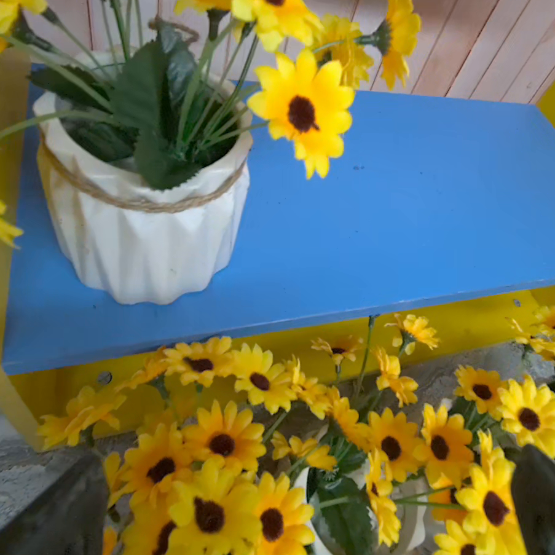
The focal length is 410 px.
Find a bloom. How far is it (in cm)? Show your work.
Pixel: (305, 102)
Endpoints: (276, 63), (343, 149)
Apparent size = √((343 - 276)² + (149 - 63)²) = 109 px
Physical size ≈ 3.6 cm
Distance from the camera = focal length · physical size / apparent size = 410 · 3.6 / 109 = 13.5 cm
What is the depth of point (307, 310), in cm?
23.1
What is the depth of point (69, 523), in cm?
7.4
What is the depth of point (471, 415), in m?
0.244
